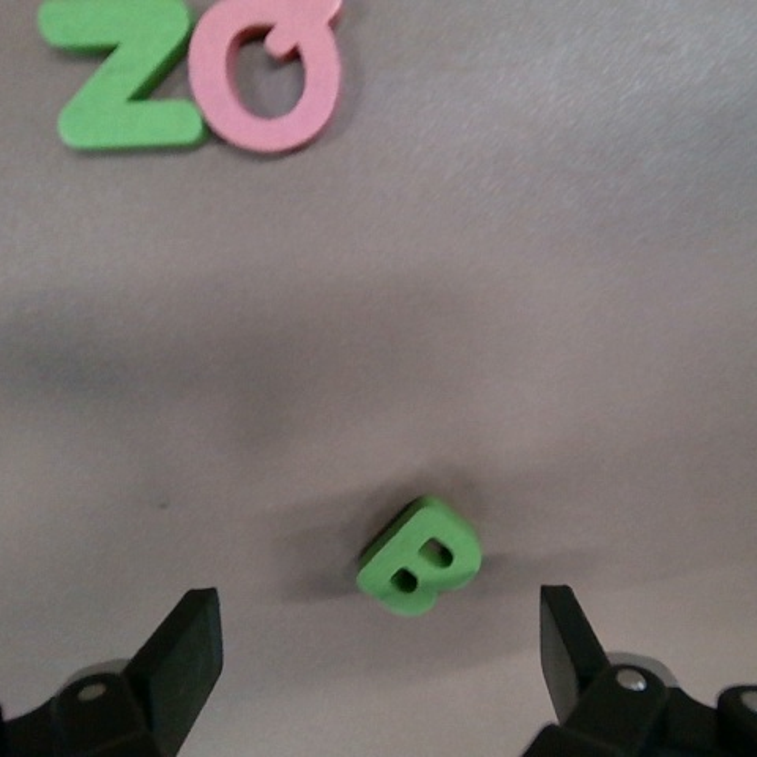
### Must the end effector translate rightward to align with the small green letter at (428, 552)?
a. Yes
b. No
a.

